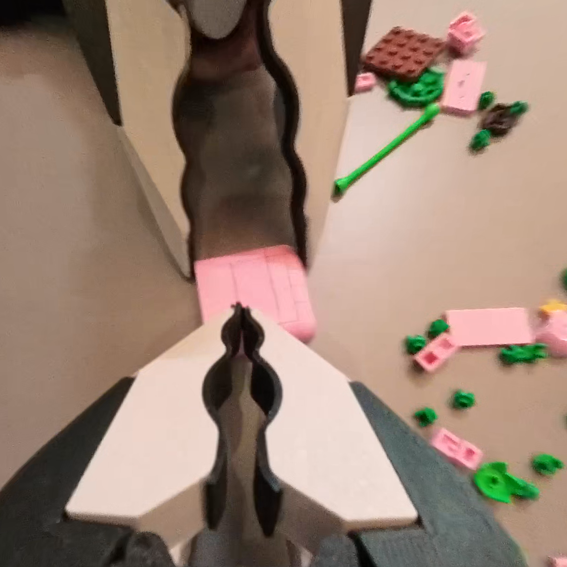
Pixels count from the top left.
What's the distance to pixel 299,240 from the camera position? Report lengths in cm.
About 17.3 cm
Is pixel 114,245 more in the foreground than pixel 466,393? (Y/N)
N
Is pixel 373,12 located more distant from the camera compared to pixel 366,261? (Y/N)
Y
